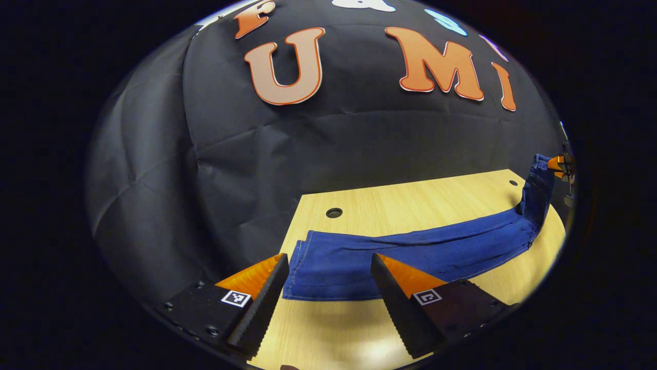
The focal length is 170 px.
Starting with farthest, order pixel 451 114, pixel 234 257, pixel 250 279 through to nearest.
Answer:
pixel 234 257 > pixel 451 114 > pixel 250 279

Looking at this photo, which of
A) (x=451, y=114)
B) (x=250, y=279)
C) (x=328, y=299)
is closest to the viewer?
(x=250, y=279)

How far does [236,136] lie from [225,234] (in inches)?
18.62

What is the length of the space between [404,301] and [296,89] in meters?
0.57

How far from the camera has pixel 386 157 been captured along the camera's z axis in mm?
553

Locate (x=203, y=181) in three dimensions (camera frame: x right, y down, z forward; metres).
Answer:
(-0.490, -0.029, 0.510)

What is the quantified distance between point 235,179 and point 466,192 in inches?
35.68

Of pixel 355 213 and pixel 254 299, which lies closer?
pixel 254 299

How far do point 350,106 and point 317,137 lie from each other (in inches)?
6.38

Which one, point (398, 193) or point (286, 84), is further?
point (398, 193)

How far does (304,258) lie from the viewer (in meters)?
0.38

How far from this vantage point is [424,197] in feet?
1.71

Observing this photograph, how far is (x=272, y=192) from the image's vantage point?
0.64 metres

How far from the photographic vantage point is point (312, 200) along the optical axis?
645mm

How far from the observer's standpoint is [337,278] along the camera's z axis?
0.31m

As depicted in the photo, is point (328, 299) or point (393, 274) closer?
point (393, 274)

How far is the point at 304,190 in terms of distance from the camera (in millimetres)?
663

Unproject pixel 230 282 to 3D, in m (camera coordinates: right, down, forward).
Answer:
(-0.067, 0.074, 0.080)

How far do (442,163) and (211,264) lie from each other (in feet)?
3.48

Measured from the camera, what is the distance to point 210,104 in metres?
0.42

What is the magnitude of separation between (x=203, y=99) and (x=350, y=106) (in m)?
0.56

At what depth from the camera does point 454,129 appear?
16.99 inches

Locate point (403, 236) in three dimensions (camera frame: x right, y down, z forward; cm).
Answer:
(19.6, 14.3, 37.7)
